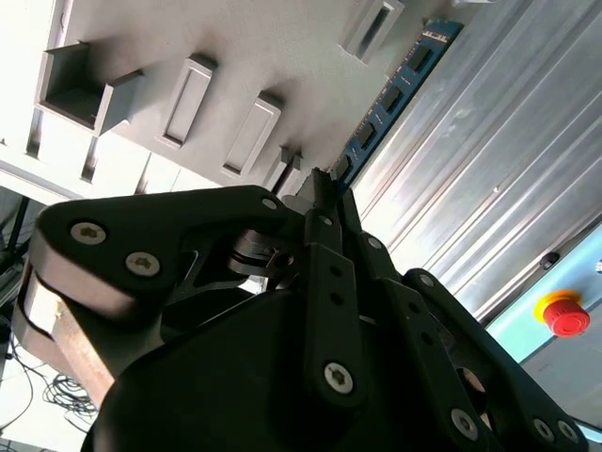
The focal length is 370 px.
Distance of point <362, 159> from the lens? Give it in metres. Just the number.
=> 0.155
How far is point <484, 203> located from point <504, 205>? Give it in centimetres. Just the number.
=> 1.6
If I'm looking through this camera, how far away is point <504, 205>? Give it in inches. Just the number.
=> 11.4
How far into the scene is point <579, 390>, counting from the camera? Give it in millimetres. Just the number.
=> 360
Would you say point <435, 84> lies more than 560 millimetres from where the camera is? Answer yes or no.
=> No.
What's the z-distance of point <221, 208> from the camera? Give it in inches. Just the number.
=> 4.1
